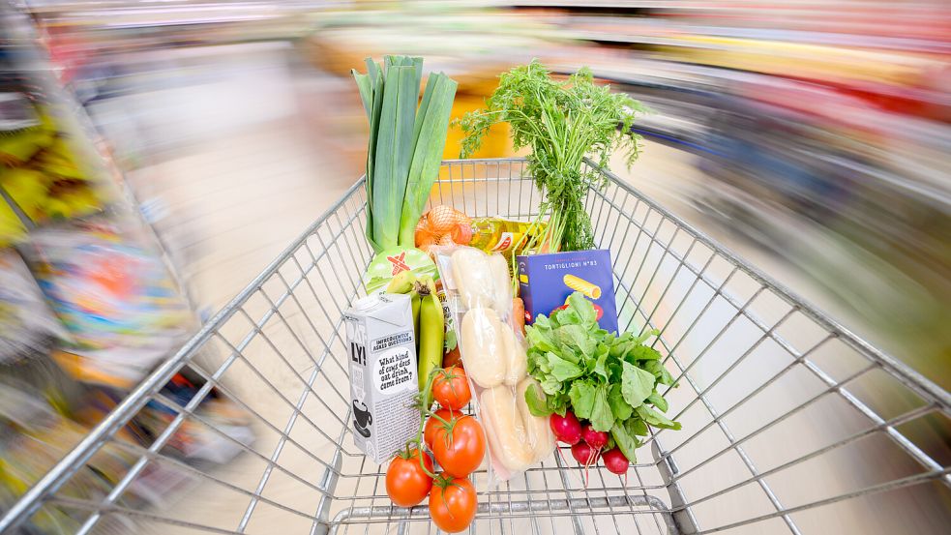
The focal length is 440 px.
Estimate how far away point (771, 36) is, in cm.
77.3
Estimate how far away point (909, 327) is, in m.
0.592
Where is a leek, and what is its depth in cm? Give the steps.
Pixel: (401, 145)
Edge pixels: (390, 248), (409, 58)
Size in pixels = √((409 − 390)² + (248 − 58)²) = 191 px
Real size ≈ 33.8 cm
Distance from the camera = focal length × real size ÷ size in pixels = 440 × 33.8 ÷ 191 = 77.9 cm
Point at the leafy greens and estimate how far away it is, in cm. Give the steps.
Pixel: (558, 141)
Edge pixels: (533, 60), (593, 248)
Size in pixels = √((593 − 533)² + (248 − 60)²) = 197 px
Real size ≈ 32.5 cm
Distance from the camera = focal length × real size ÷ size in pixels = 440 × 32.5 ÷ 197 = 72.6 cm
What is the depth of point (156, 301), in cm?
79.0
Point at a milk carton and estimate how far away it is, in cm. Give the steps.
Pixel: (382, 374)
Edge pixels: (380, 295), (382, 461)
Size in pixels = √((382 − 380)² + (461 − 295)²) = 166 px
Real size ≈ 20.1 cm
Distance from the camera = focal length × real size ÷ size in pixels = 440 × 20.1 ÷ 166 = 53.3 cm
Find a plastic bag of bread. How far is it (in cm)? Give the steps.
Pixel: (494, 358)
Edge pixels: (465, 248), (523, 470)
Size in pixels = √((523 − 465)² + (470 − 248)²) = 229 px
Real size ≈ 30.3 cm
Distance from the camera = focal length × real size ÷ size in pixels = 440 × 30.3 ÷ 229 = 58.2 cm
